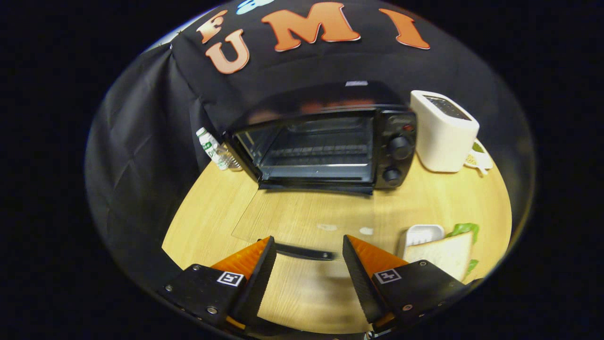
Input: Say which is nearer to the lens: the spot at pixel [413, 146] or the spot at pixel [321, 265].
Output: When the spot at pixel [413, 146] and the spot at pixel [321, 265] are compared by distance to the camera, the closer is the spot at pixel [413, 146].
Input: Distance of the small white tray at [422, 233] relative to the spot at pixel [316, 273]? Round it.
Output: Measured in 3D, the distance from the spot at pixel [316, 273] to the small white tray at [422, 233] is 8 in.
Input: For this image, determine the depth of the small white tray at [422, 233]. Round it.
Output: The small white tray at [422, 233] lies at roughly 7 in from the camera.
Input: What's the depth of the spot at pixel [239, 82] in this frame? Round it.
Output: The distance between the lens and the spot at pixel [239, 82] is 24 in.
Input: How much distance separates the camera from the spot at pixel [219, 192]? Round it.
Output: The z-distance from the camera to the spot at pixel [219, 192] is 17 in.
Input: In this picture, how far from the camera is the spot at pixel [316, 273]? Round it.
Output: The camera sees the spot at pixel [316, 273] at a depth of 8 in.
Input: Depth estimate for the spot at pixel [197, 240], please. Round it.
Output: From the look of it, the spot at pixel [197, 240] is 13 in from the camera.
